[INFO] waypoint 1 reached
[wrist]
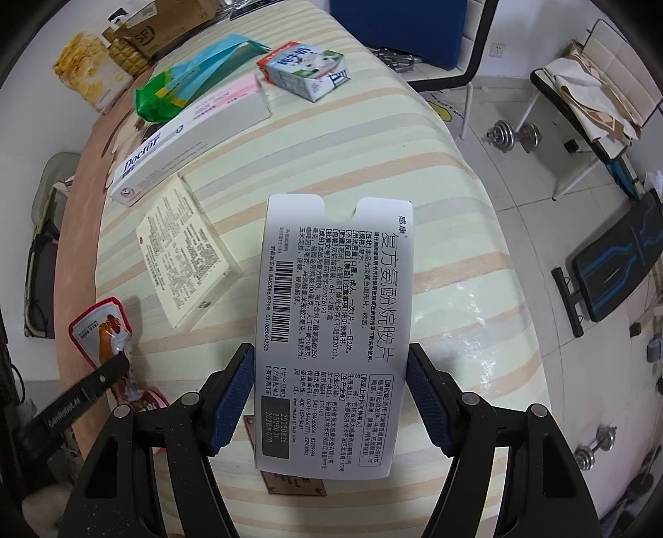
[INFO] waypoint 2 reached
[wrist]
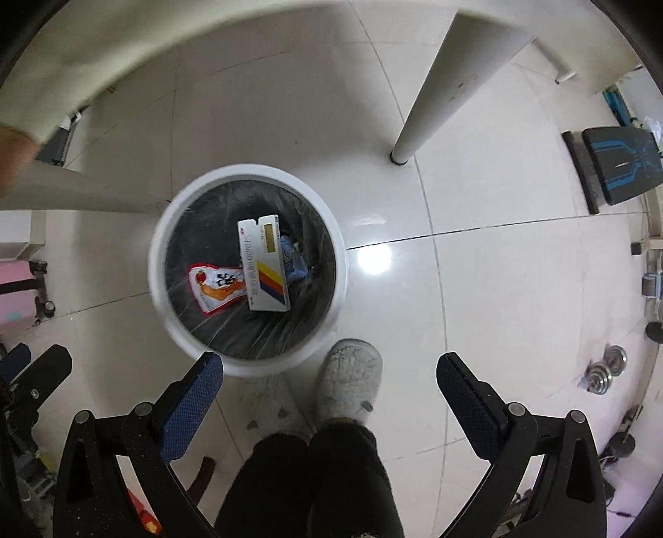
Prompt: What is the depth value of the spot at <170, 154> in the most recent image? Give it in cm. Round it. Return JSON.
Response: {"result_cm": 51}

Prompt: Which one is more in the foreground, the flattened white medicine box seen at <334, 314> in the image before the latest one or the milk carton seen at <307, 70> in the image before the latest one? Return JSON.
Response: {"result": "flattened white medicine box"}

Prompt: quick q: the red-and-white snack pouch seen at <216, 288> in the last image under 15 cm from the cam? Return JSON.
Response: {"result": false}

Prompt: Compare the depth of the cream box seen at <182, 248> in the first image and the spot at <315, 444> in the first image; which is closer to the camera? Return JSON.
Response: {"result": "spot at <315, 444> in the first image"}

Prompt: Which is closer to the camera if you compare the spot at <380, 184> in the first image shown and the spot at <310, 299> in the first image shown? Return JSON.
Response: {"result": "spot at <310, 299> in the first image shown"}

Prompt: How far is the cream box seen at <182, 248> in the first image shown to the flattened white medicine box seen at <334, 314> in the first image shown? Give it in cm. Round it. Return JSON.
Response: {"result_cm": 14}

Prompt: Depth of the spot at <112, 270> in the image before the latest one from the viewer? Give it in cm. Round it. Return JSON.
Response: {"result_cm": 23}

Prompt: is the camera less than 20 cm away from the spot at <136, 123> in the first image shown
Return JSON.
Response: {"result": false}

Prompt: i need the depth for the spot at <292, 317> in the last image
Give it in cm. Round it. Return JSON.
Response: {"result_cm": 38}

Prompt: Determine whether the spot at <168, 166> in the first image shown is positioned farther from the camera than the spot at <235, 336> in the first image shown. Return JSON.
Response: {"result": true}

